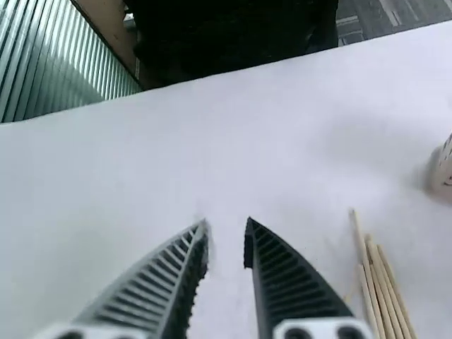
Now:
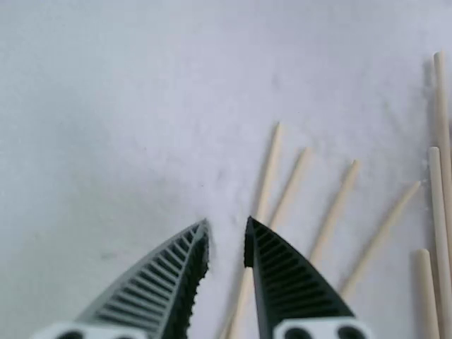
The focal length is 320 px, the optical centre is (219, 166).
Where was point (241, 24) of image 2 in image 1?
[236, 204]
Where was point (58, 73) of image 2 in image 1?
[136, 243]
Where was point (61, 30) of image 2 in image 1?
[136, 217]
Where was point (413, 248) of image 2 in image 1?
hidden
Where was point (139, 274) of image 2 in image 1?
on the gripper
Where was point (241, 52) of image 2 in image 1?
[238, 220]
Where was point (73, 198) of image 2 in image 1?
hidden
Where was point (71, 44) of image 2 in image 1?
[143, 225]
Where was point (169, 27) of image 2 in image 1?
[196, 210]
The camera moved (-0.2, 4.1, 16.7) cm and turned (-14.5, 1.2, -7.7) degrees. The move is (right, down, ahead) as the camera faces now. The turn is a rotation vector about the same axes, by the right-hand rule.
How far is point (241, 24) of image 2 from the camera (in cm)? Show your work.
In image 1: (236, 204)
Lens distortion: small
Without the rotation = (236, 204) rotated by (14.5, -1.2, 7.7) degrees = (230, 124)
Parallax in y = 124 − 24 = 100 px
Pixels from centre = 124 − 166 = -42 px
Depth = (focal length × move down − pixels from centre × move ahead) / parallax = (320 × 4.1 − (-42) × 16.7) / 100 = (1312 − (-701.4)) / 100 = 2013.4 / 100 = 20.1 cm
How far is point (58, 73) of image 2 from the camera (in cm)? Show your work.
In image 1: (136, 243)
Lens distortion: small
Without the rotation = (136, 243) rotated by (14.5, -1.2, 7.7) degrees = (127, 149)
Parallax in y = 149 − 73 = 76 px
Pixels from centre = 149 − 166 = -17 px
Depth = (focal length × move down − pixels from centre × move ahead) / parallax = (320 × 4.1 − (-17) × 16.7) / 76 = (1312 − (-283.9)) / 76 = 1595.9 / 76 = 21.0 cm
